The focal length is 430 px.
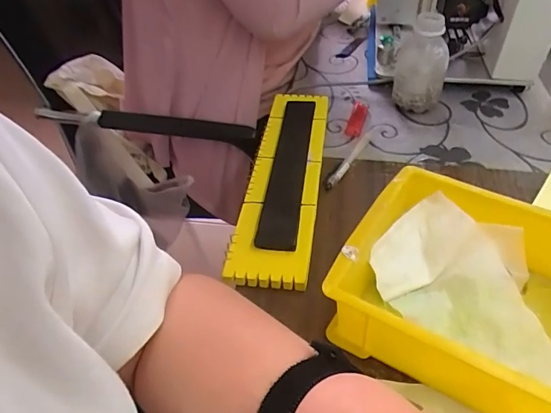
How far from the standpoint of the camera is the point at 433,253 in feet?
1.268

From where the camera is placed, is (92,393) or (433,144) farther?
(433,144)

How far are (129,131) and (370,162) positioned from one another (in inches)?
17.84

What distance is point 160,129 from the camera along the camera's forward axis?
751 mm

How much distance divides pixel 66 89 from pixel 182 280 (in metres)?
0.594

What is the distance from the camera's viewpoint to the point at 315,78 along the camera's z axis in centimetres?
72.5

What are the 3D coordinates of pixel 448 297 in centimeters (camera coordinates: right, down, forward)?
(15.0, 7.9, 36.3)

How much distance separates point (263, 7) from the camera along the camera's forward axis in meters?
0.739

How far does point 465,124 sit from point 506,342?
363 millimetres

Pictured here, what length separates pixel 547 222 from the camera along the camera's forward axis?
14.25 inches

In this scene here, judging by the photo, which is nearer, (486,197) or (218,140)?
(486,197)

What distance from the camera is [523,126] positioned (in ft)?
1.925

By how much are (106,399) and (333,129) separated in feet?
1.553

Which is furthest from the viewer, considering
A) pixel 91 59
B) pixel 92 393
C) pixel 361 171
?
pixel 91 59

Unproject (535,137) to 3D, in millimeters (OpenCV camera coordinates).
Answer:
(355, -94, 567)

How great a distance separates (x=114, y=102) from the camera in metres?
0.873

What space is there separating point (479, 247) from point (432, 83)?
297mm

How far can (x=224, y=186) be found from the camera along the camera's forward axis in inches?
30.50

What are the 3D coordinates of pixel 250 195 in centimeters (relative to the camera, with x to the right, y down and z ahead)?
(-2.8, -1.2, 49.0)

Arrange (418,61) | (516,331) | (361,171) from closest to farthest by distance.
(516,331), (361,171), (418,61)

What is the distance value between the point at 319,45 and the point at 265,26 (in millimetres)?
107

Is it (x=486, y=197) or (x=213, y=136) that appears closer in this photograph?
(x=486, y=197)

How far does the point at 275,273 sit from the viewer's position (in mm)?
405
